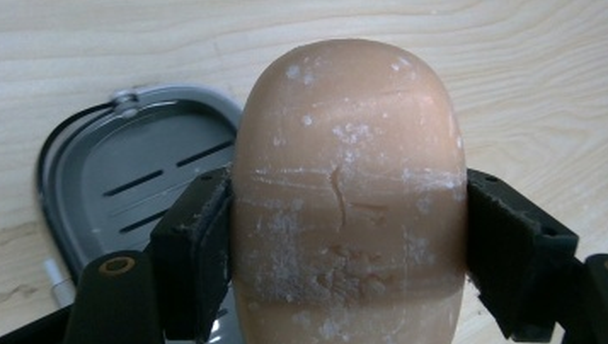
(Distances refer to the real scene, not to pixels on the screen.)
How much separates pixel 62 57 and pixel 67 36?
11 millimetres

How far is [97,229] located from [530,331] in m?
0.17

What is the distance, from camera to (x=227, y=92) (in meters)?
0.21

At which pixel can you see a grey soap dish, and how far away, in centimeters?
(133, 166), 18.3 centimeters

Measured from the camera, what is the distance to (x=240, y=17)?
0.709 ft

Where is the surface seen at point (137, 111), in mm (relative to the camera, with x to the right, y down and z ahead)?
(-83, -30, 186)

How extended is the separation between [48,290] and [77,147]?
0.07 m

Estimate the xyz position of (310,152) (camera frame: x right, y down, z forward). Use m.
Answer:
(0.001, -0.004, 0.075)

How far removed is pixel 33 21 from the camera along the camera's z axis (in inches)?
6.90

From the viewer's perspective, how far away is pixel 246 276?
0.08 m

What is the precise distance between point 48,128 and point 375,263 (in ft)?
0.56

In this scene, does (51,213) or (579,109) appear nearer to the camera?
(51,213)

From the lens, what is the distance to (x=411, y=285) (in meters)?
0.08

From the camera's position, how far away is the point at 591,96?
13.64 inches

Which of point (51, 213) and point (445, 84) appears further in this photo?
point (445, 84)

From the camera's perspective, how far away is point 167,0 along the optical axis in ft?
0.66

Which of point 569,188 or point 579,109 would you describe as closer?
point 569,188

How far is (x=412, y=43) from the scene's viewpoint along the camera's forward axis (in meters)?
0.27
